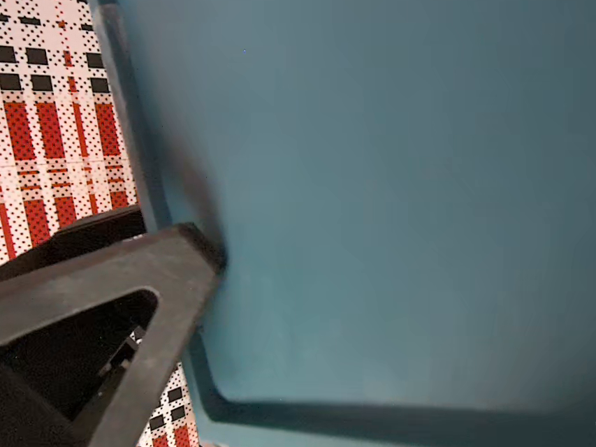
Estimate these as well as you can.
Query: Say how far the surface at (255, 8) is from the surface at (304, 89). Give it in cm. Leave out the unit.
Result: 2
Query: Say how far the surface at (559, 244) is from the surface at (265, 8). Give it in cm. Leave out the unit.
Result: 7
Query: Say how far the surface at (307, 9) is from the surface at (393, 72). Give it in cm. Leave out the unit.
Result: 2
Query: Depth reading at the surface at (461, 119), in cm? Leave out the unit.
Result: 6
